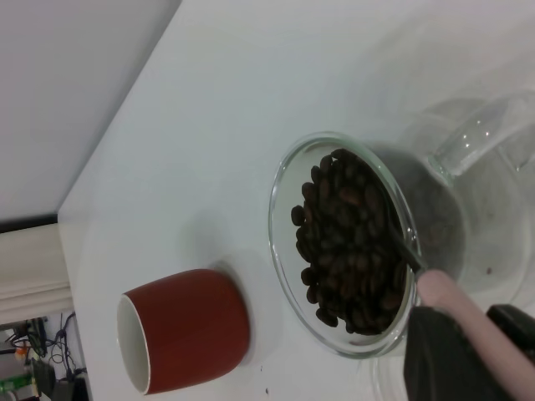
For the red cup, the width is 11.2 centimetres.
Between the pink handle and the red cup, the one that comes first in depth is the pink handle.
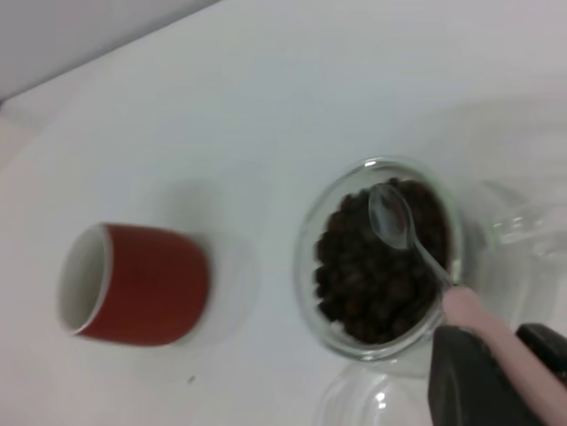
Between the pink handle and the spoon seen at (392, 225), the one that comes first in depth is the pink handle.
